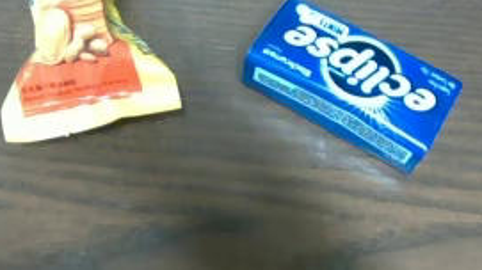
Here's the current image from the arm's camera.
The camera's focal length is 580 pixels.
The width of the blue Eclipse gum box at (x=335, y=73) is 3.8 centimetres.
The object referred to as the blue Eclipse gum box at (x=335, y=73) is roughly 7.5 centimetres long.
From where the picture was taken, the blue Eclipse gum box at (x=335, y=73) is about 21.5 centimetres away.
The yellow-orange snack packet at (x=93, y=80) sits 21.0 centimetres from the camera.
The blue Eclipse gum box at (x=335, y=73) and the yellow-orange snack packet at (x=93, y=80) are 8.9 centimetres apart.
